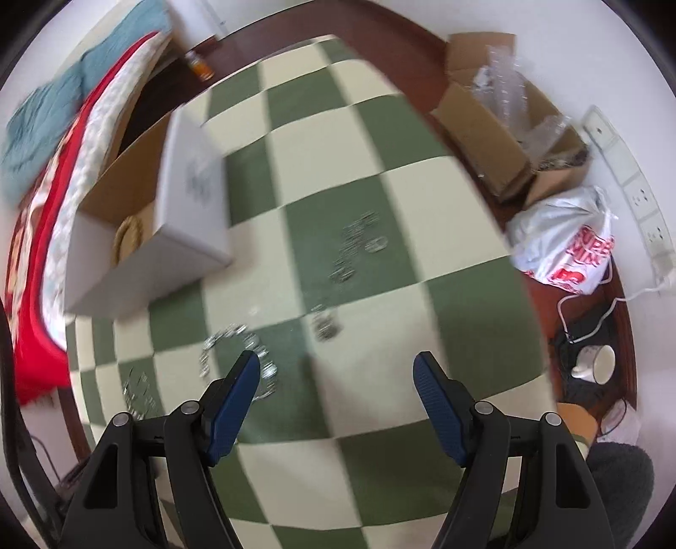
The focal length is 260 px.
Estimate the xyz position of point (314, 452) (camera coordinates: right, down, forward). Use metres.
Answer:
(-0.013, 0.103, 0.139)

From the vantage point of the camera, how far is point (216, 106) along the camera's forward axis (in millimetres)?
218

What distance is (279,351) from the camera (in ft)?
0.51

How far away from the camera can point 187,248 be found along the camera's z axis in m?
0.13

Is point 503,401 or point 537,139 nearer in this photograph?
point 503,401

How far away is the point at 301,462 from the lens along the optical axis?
0.456ft

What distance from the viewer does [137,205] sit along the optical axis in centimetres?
20.8

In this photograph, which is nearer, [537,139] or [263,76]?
[263,76]

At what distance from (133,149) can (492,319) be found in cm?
29.4

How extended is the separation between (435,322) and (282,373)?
96 mm

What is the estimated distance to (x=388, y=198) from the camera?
0.16 meters

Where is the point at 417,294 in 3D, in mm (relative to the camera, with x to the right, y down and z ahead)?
(46, 4, 143)

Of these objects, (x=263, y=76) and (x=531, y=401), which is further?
(x=263, y=76)

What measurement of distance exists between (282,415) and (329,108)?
233mm

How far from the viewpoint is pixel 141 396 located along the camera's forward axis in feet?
0.58

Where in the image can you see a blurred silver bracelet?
(237, 350)

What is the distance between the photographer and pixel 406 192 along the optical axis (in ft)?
0.50

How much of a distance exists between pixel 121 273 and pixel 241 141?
149 millimetres
